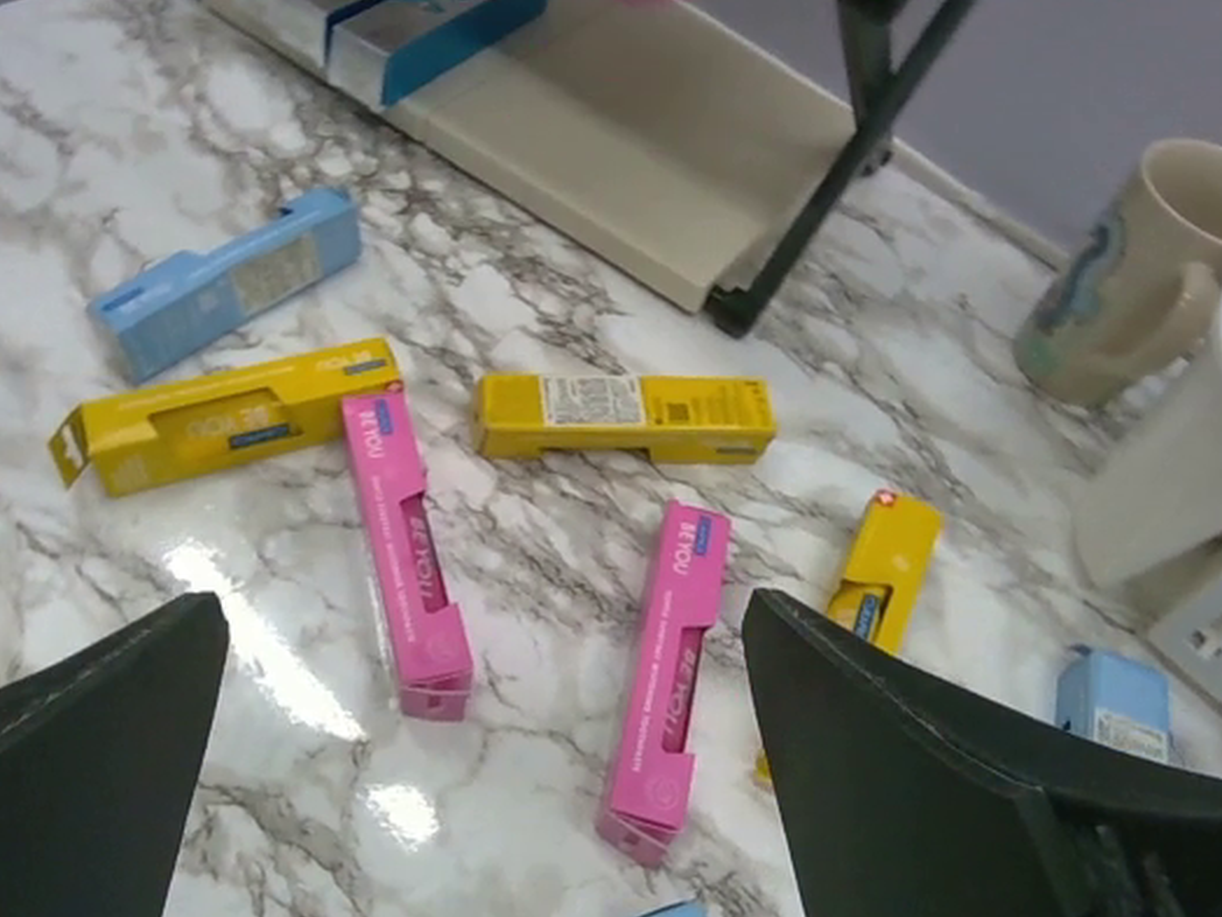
The real width of the yellow carton at (176, 430) is roughly 0.05 m.
The distance from the camera to the pink carton at (642, 815) comes out to 0.37 m.
Lengthwise, the yellow carton at (176, 430) comes in at around 0.17 m.
